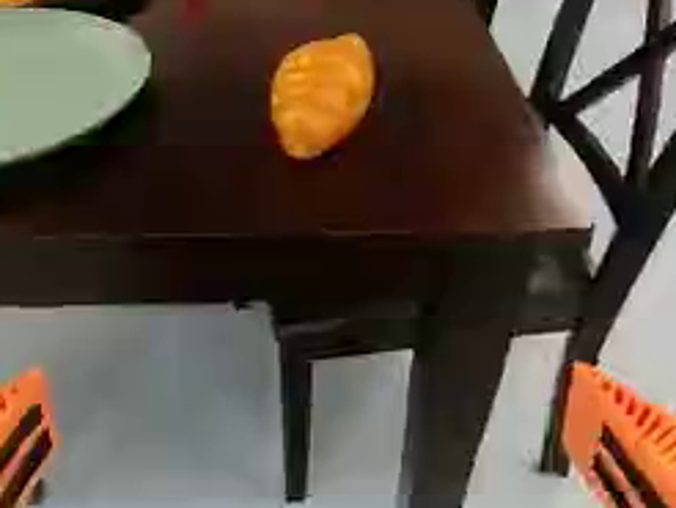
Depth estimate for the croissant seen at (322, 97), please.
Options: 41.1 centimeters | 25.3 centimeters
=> 41.1 centimeters
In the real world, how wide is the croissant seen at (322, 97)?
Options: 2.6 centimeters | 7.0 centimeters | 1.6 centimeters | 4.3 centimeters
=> 7.0 centimeters
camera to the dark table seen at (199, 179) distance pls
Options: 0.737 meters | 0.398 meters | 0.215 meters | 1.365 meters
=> 0.398 meters
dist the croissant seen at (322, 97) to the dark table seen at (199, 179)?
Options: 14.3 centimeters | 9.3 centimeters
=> 9.3 centimeters
